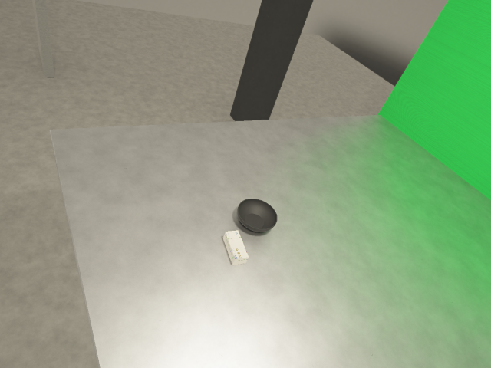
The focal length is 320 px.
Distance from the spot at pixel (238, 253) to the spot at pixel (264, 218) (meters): 0.138
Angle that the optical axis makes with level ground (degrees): 39
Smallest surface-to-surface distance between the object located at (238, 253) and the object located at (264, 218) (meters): 0.021
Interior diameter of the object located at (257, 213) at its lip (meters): 0.088
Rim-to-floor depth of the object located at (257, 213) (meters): 0.026
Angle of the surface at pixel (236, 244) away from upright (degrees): 90
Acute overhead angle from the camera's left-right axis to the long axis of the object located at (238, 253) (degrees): 70
